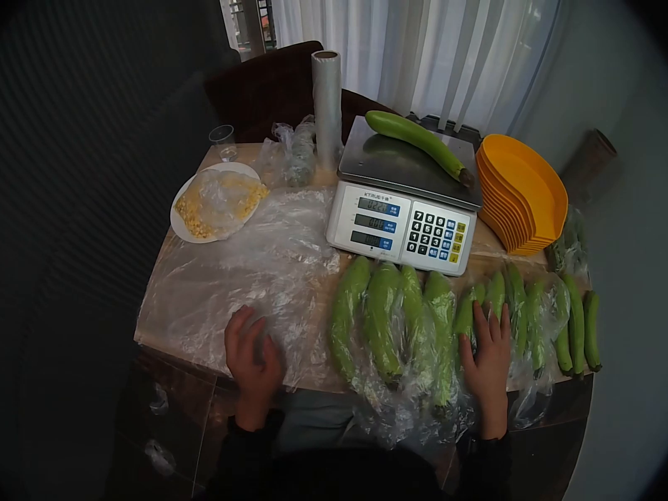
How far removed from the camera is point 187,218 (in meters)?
0.507

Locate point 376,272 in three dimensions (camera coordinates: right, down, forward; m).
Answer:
(0.078, 0.039, 0.464)

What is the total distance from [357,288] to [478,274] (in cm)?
26.8

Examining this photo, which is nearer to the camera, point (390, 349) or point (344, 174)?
point (390, 349)

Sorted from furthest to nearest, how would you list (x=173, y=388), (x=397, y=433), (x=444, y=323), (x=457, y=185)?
(x=173, y=388), (x=457, y=185), (x=444, y=323), (x=397, y=433)

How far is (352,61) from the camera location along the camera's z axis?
1493 mm

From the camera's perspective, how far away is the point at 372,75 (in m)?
1.583

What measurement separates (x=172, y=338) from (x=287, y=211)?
0.363m

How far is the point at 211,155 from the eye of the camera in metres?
0.623

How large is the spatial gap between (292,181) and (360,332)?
1.128 feet

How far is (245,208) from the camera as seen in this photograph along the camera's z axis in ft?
1.778

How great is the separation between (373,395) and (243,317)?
24.2 cm

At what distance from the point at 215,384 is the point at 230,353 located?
939 millimetres

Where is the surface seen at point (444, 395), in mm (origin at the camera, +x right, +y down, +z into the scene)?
(187, 239, 349)

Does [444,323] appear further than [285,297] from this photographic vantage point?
No

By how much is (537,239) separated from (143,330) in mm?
869

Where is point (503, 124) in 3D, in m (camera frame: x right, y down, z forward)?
(1.372, -1.022, 1.559)

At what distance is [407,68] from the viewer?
4.775 ft

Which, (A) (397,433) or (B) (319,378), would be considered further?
(B) (319,378)

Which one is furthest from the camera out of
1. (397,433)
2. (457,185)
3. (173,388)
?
(173,388)

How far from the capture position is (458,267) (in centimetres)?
45.8

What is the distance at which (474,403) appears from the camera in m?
0.337

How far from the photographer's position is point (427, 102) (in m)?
1.690
